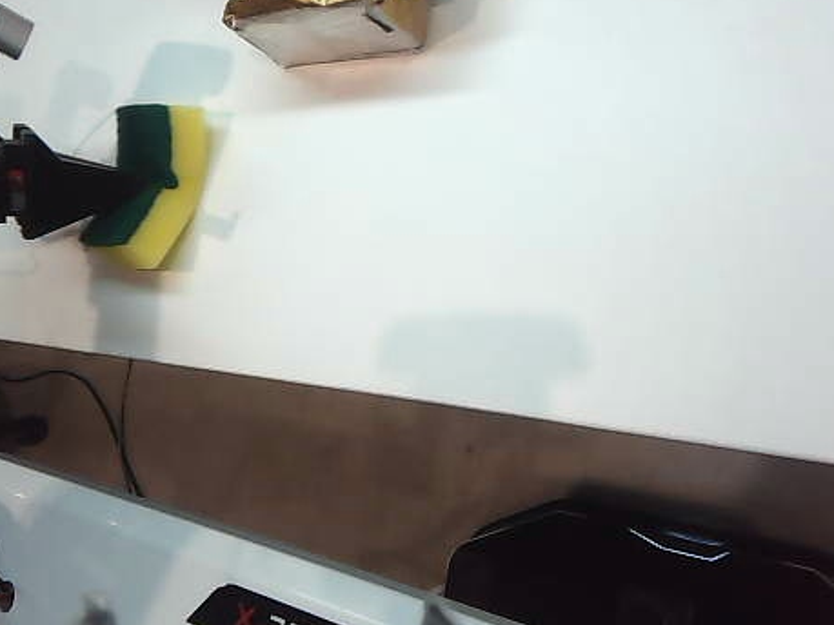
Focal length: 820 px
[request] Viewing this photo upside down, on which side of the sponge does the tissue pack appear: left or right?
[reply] left
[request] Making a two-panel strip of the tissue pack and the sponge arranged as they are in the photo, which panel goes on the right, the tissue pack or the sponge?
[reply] the tissue pack
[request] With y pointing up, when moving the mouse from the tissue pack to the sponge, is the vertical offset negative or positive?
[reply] negative
